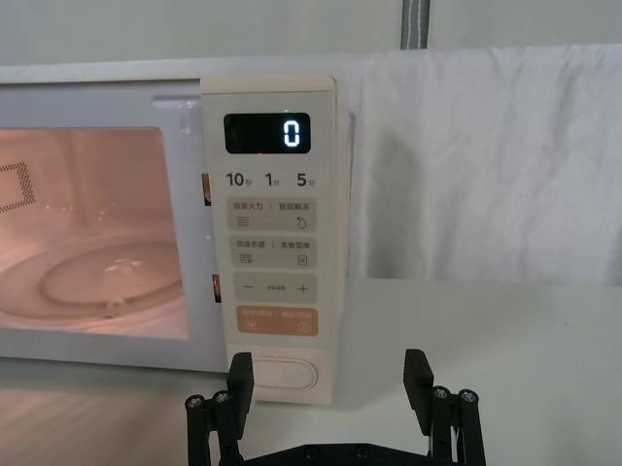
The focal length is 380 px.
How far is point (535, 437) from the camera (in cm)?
28.4
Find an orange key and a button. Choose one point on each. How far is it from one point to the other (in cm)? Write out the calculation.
Orange key: pixel (277, 321), depth ≈ 27.4 cm
Button: pixel (283, 375), depth ≈ 29.1 cm
Gap in the image plane ≈ 4.5 cm
Depth gap = 29.1 − 27.4 = 1.7 cm
Straight-line distance = √(gap in the image plane² + depth gap²) = √(4.5² + 1.7²) = 4.8 cm
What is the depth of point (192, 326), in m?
0.301
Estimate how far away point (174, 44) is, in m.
0.706
